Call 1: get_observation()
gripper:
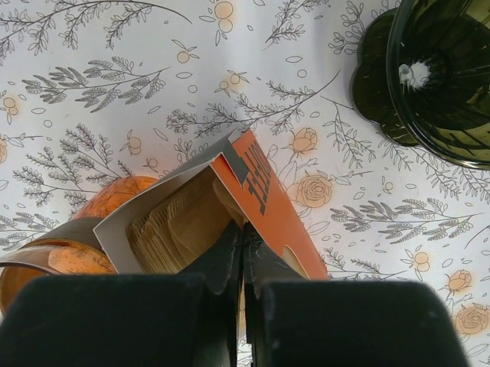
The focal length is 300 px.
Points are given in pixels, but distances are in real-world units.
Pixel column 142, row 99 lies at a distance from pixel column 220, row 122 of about 60 mm.
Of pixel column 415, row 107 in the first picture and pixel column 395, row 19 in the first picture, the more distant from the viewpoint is pixel column 415, row 107 in the first picture.
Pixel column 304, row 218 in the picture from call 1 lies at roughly 236 mm from the camera.
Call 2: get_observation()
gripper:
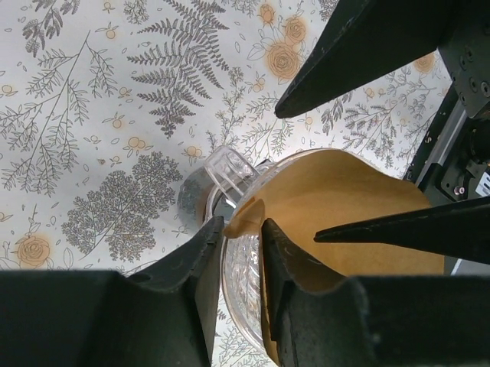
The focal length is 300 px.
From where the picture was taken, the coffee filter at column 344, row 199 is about 154 mm away.
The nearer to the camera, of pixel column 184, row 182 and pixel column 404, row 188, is pixel column 404, row 188.
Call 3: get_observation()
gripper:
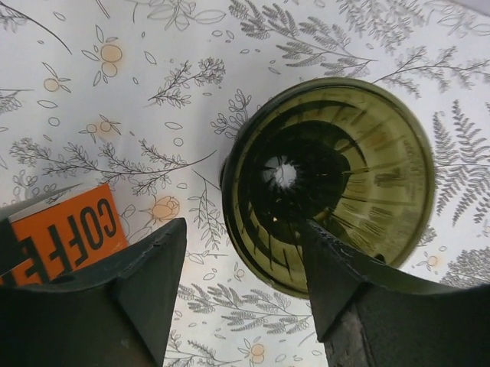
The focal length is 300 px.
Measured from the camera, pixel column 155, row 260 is 98 mm away.
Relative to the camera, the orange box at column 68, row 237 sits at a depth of 145 mm.
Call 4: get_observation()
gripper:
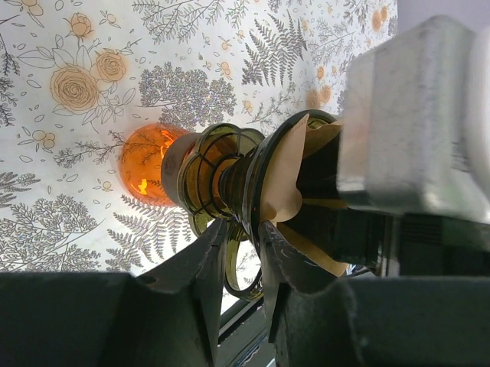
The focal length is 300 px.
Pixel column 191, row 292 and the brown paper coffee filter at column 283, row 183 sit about 88 mm from each other.
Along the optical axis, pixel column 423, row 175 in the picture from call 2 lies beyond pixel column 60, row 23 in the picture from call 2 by 152 mm.
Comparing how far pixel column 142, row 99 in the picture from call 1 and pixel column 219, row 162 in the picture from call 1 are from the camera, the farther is pixel column 142, row 99 in the picture from call 1.
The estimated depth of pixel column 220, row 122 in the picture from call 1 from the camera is 222 mm.
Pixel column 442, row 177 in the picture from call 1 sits 223 mm from the camera.
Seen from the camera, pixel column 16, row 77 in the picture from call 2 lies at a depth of 273 mm.
